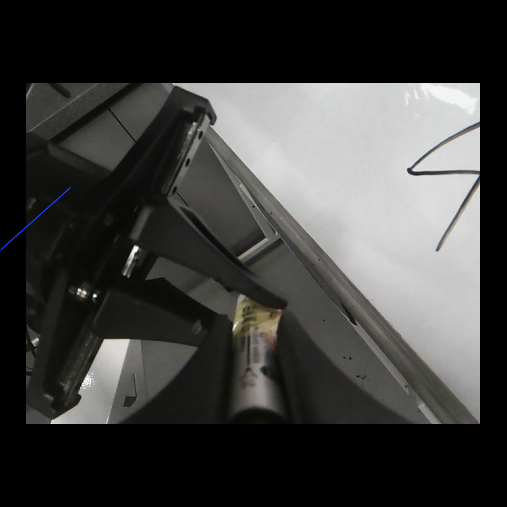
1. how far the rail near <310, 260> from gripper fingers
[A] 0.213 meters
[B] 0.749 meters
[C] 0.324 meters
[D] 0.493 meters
A
